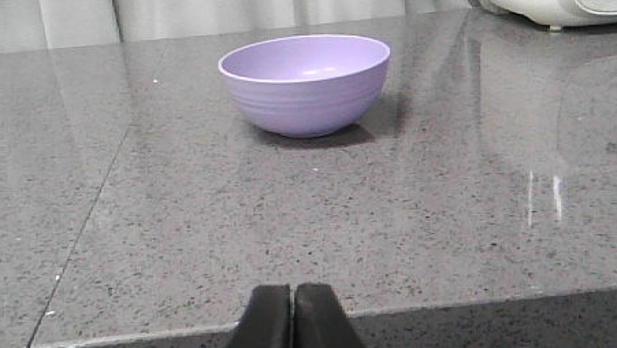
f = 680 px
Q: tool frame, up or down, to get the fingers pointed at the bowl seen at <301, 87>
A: down
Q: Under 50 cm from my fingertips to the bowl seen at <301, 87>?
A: yes
